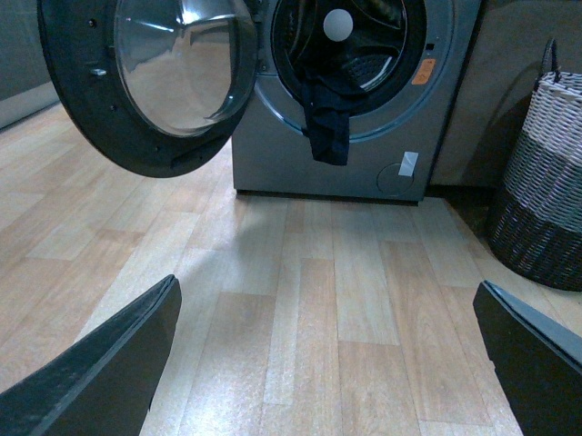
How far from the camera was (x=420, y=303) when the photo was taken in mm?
843

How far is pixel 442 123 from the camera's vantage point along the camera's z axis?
105.2cm

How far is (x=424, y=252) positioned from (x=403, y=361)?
1.243ft

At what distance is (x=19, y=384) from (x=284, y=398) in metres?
0.633

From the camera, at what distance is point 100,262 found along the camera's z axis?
2.953 ft

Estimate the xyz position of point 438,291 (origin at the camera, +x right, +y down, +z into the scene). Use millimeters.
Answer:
(362, 166, 884)

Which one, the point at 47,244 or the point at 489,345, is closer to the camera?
the point at 489,345

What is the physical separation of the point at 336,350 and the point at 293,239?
0.371 meters

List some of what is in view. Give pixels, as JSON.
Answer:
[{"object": "machine", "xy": [365, 163]}]

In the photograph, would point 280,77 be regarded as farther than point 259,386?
Yes

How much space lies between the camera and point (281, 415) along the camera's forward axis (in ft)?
1.984

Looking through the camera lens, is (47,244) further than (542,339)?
Yes

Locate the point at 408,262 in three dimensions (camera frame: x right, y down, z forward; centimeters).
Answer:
(31.4, 10.5, 96.4)

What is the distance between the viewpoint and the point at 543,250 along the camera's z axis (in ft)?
2.940

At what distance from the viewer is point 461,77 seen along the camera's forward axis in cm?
99.3

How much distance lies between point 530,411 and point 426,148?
43.83 inches

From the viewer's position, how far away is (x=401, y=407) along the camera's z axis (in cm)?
62.7

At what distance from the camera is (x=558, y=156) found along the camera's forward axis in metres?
0.813
